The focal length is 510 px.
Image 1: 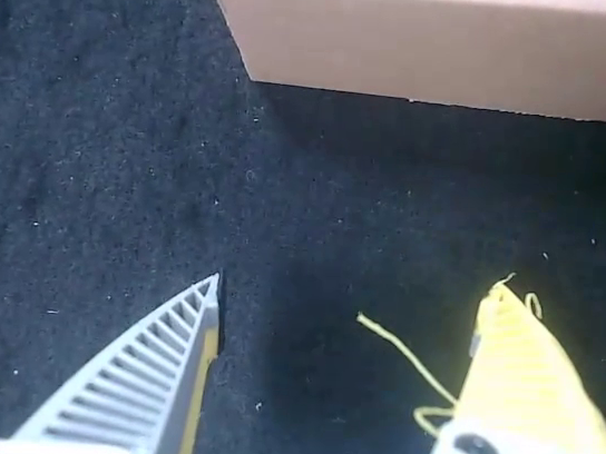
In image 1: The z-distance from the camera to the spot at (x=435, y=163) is 6.5 inches.
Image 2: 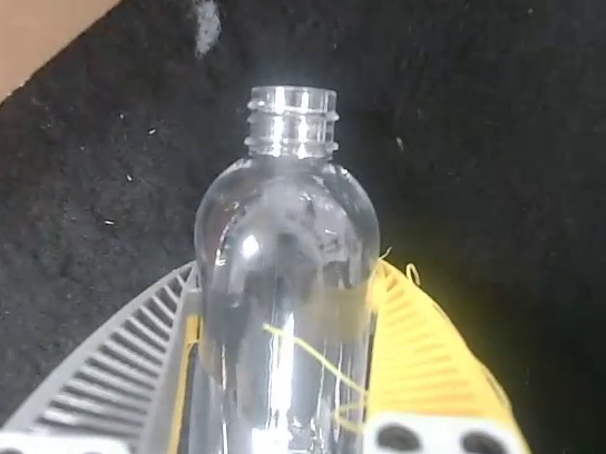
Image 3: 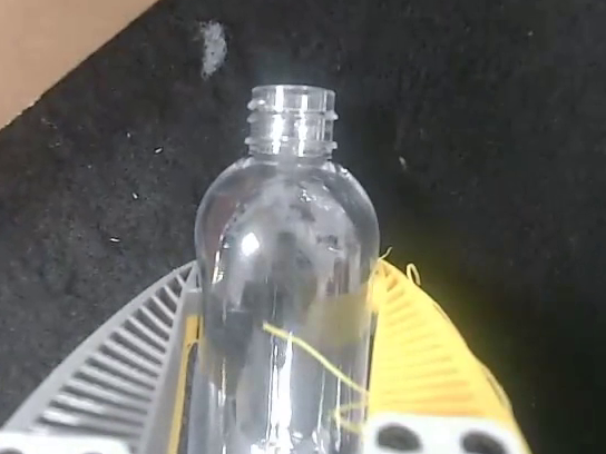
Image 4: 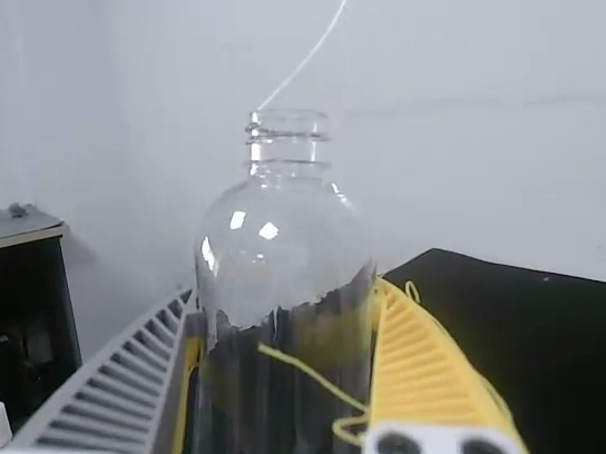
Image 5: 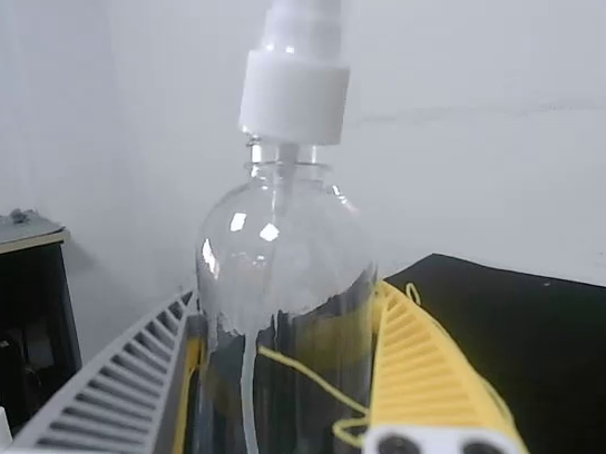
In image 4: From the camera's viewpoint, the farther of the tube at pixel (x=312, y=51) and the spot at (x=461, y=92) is the tube at pixel (x=312, y=51).
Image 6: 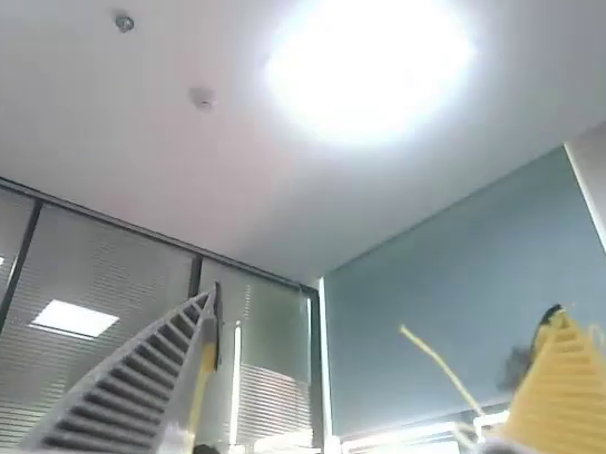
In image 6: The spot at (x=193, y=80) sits 43.6 inches from the camera.
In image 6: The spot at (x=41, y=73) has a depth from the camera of 43.2 inches.
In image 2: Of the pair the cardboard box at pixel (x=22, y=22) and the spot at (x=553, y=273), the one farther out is the spot at (x=553, y=273).
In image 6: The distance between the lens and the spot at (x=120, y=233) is 64.6 inches.
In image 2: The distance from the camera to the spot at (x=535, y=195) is 5.3 inches.
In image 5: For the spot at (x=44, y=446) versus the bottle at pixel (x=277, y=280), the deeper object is the bottle at pixel (x=277, y=280).
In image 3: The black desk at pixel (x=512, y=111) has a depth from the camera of 5.2 inches.
